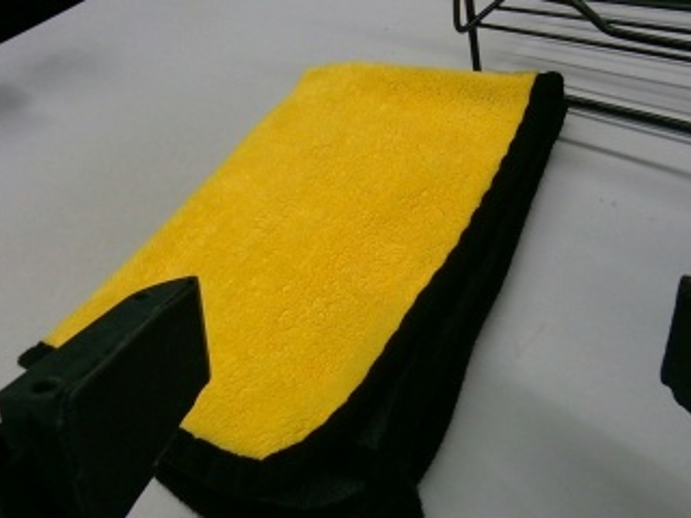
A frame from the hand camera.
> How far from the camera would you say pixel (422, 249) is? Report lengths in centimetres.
Close to 18 cm.
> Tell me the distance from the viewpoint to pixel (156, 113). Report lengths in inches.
Close to 13 in.
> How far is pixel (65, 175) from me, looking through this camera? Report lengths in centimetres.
Looks like 31 cm.
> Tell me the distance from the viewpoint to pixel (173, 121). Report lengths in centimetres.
I'd say 32 cm.
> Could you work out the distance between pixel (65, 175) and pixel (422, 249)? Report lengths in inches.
About 10 in apart.
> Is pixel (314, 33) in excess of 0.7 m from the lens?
No.
